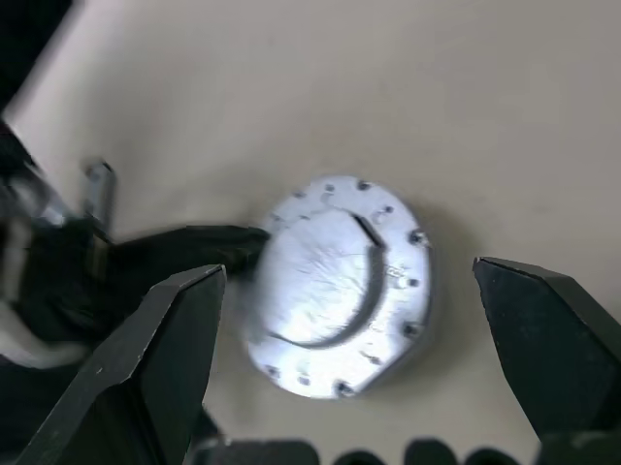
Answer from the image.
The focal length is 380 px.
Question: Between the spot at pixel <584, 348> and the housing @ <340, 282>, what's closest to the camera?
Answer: spot at pixel <584, 348>

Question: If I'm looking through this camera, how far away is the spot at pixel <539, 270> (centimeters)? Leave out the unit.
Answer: 8.3

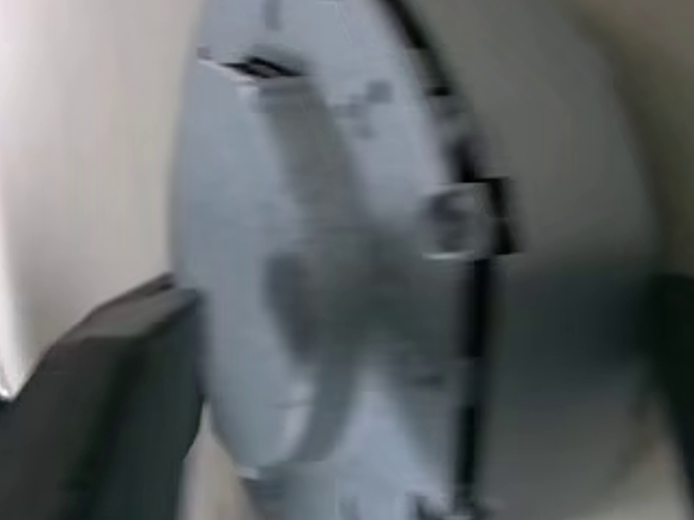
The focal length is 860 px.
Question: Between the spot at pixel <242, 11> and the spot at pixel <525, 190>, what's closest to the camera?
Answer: spot at pixel <525, 190>

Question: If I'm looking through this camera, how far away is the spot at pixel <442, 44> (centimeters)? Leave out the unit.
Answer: 9.0

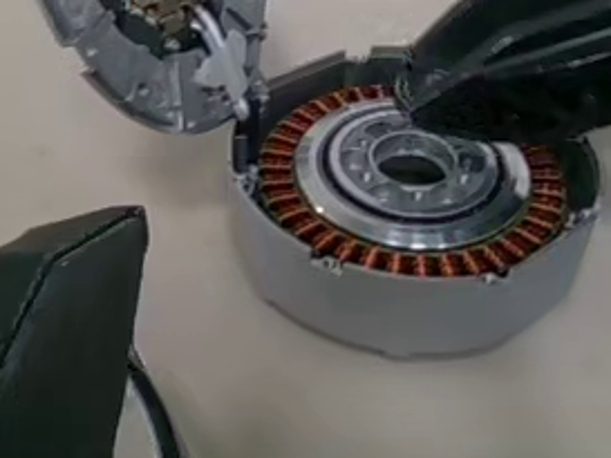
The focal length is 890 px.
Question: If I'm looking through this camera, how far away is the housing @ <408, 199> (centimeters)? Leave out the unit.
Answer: 19.4

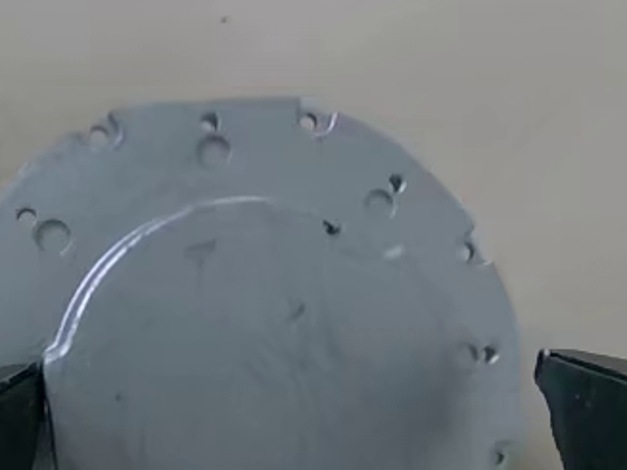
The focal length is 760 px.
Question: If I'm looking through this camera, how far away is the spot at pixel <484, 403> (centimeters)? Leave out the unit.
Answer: 10.9

